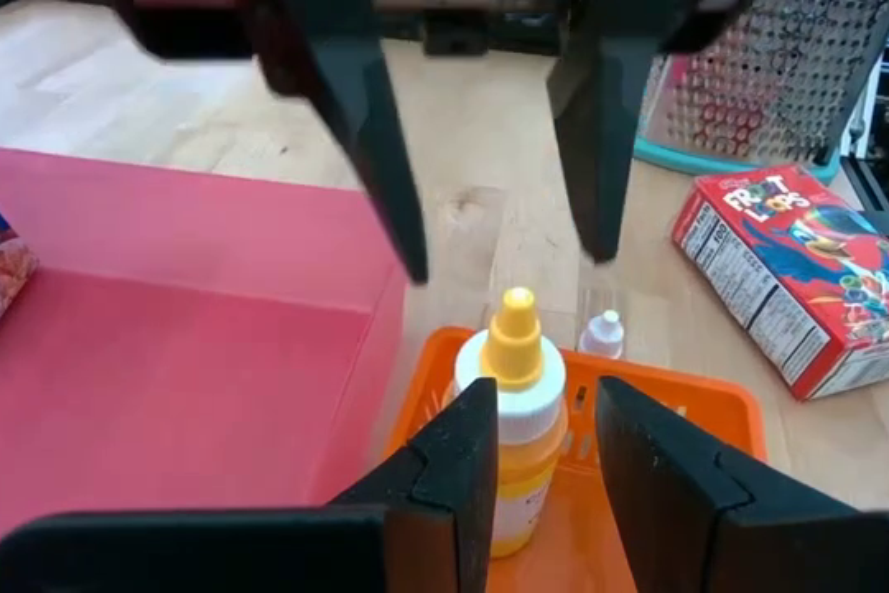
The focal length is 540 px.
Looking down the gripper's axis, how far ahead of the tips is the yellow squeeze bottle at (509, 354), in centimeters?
1.1cm
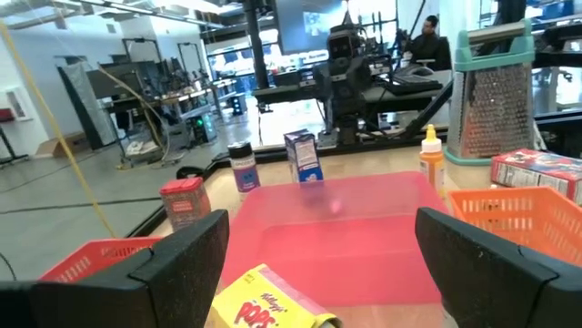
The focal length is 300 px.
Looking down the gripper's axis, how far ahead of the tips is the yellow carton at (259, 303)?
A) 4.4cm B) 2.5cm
B
